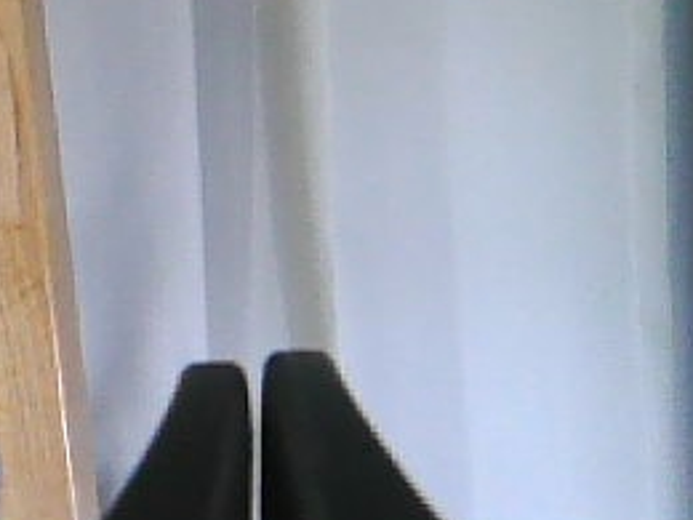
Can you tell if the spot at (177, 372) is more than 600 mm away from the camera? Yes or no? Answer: Yes.
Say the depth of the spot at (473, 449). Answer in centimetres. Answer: About 94.4 cm.
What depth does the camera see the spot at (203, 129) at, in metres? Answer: About 0.896 m.
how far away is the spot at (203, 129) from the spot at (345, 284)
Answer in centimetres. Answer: About 14.8 cm.
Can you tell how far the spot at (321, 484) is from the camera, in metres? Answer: About 0.095 m.
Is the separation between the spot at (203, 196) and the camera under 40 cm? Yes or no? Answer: No.
